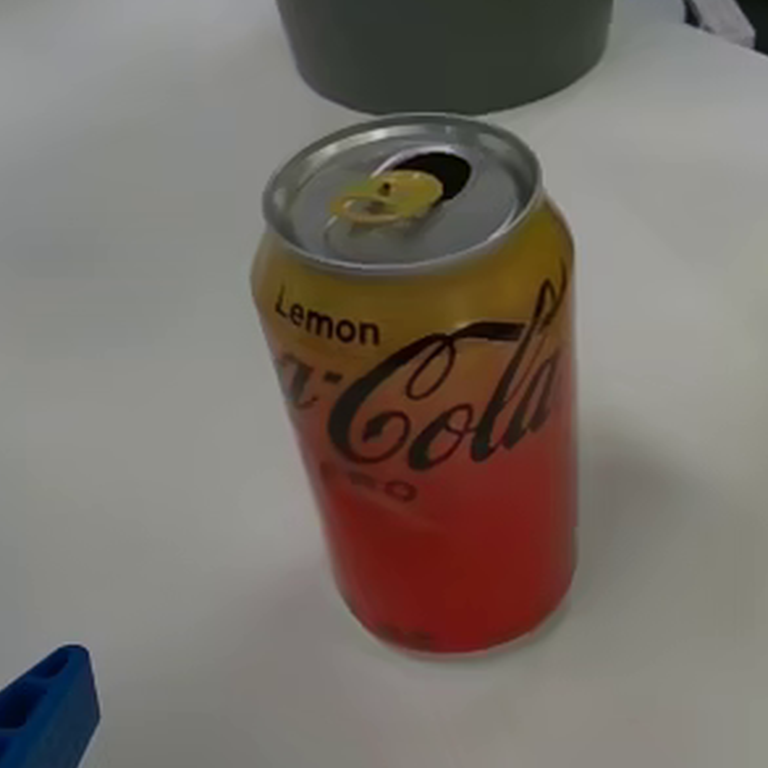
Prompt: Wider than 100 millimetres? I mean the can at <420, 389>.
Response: No

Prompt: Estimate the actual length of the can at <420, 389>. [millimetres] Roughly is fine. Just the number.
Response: 129

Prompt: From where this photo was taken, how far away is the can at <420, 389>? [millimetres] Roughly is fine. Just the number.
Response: 193

